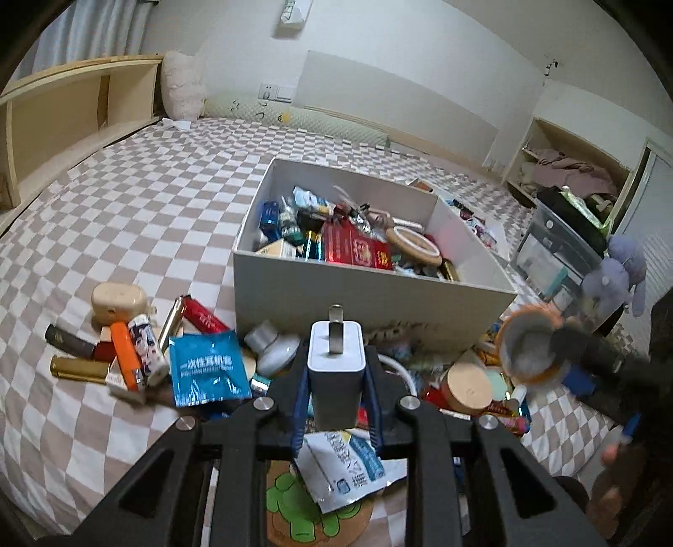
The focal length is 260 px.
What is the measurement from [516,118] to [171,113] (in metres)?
1.832

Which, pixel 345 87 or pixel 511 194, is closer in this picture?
pixel 345 87

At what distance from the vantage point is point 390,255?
0.324m

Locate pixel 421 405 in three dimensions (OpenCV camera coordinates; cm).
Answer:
(2.7, 3.7, 7.3)

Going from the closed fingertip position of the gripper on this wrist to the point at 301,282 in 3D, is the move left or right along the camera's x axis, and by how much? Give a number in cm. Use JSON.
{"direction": "left", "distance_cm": 2.6}

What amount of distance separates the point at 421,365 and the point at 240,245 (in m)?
0.220

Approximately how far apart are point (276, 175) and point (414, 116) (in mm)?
1128

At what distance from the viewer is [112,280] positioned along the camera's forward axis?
0.235 m

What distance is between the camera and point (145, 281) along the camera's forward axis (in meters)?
0.257

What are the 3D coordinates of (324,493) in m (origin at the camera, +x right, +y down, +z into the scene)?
(-0.006, 0.138, 0.134)

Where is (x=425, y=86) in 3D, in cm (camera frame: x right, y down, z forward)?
(46.0, -102.6, 95.1)

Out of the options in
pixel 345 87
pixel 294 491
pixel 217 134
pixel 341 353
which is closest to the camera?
pixel 341 353

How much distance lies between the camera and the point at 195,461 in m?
0.051

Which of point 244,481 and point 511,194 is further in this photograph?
point 511,194

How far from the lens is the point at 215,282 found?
0.299 m

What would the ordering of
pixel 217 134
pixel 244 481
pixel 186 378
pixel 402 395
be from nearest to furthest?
1. pixel 244 481
2. pixel 402 395
3. pixel 186 378
4. pixel 217 134

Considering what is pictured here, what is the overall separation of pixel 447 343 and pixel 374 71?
126.0 cm

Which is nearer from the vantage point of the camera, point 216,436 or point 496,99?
point 216,436

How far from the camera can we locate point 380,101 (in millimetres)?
1021

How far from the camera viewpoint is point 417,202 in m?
0.432

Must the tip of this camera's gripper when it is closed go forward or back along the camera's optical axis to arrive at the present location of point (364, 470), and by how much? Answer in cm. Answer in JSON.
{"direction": "forward", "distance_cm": 2.6}

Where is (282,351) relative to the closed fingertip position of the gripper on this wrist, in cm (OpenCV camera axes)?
(-4.4, 1.9, 8.2)

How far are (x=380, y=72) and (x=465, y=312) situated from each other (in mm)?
1247

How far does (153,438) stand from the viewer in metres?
0.144

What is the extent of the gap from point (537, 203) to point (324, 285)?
0.645 metres

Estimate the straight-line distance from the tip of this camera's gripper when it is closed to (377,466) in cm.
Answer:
11.1

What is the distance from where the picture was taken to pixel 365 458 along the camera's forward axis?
165mm
